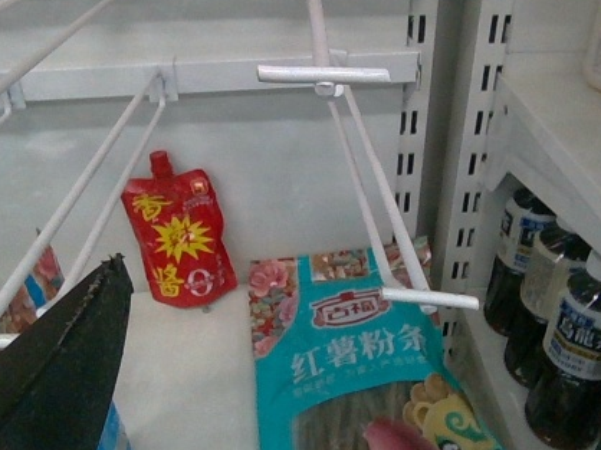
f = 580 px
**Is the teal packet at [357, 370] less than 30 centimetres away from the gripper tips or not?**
no

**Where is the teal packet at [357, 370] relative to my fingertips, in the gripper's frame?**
3.2 centimetres right, 33.5 centimetres down, 25.3 centimetres forward

